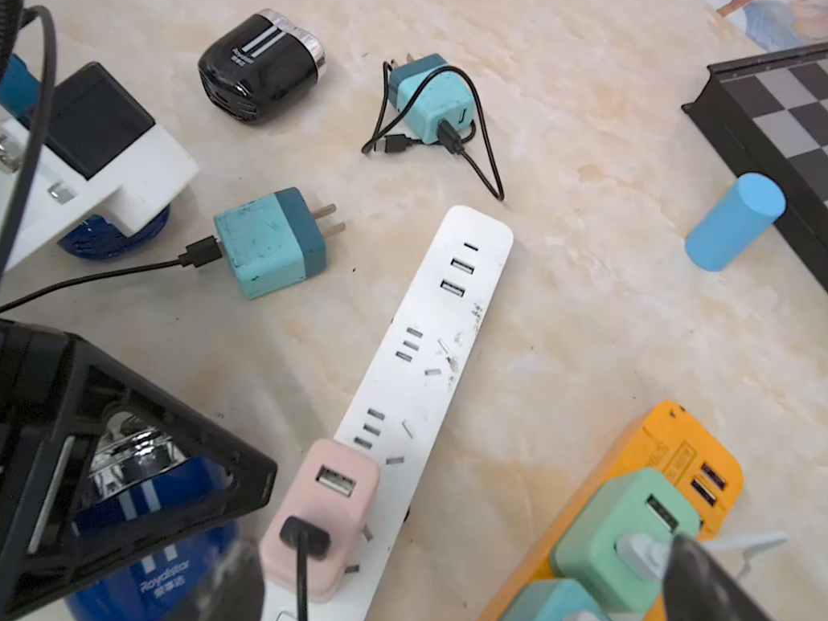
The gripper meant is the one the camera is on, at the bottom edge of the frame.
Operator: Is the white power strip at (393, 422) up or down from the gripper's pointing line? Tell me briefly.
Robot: The gripper should go down.
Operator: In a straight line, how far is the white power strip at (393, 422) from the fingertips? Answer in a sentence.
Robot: The white power strip at (393, 422) is located 143 millimetres from the end effector's fingertips.
